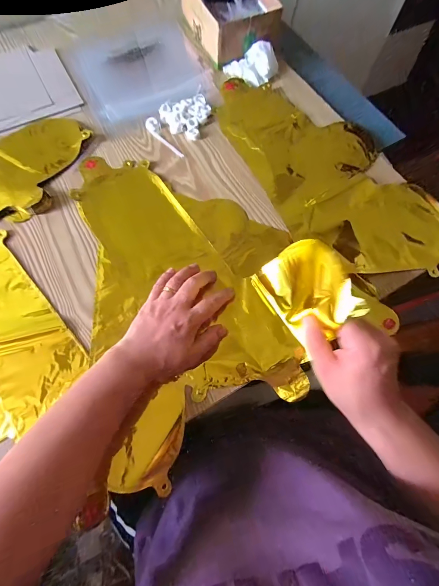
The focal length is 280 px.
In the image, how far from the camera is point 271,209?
0.416 metres

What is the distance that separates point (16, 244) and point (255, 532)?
1.429 ft

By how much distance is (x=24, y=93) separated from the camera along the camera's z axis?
0.496 metres

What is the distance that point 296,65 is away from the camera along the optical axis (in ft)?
1.806

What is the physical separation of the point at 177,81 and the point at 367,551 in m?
0.673

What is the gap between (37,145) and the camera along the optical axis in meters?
0.447

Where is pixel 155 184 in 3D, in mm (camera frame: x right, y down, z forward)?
(-96, -162, 424)

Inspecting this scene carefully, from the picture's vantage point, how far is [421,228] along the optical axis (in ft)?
1.331

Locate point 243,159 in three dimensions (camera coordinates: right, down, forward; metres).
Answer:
(0.038, -0.213, 0.451)

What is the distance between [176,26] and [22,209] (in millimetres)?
490

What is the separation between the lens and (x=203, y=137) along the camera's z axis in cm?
47.0

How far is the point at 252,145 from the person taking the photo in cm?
45.5

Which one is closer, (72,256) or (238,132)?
(72,256)

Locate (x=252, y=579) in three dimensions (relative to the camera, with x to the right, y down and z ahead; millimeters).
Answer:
(22, 187, 185)

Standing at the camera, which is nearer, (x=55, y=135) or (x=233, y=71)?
(x=55, y=135)

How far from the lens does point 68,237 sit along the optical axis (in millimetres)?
400

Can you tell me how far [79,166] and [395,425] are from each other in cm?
52.5

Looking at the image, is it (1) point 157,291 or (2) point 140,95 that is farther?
(2) point 140,95

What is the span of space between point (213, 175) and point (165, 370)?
0.306 m

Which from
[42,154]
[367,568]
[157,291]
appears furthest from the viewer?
[42,154]

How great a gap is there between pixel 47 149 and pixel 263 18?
1.409ft

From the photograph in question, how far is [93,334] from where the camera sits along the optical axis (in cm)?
34.9

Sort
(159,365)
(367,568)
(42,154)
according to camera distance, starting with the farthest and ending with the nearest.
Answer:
(42,154)
(159,365)
(367,568)
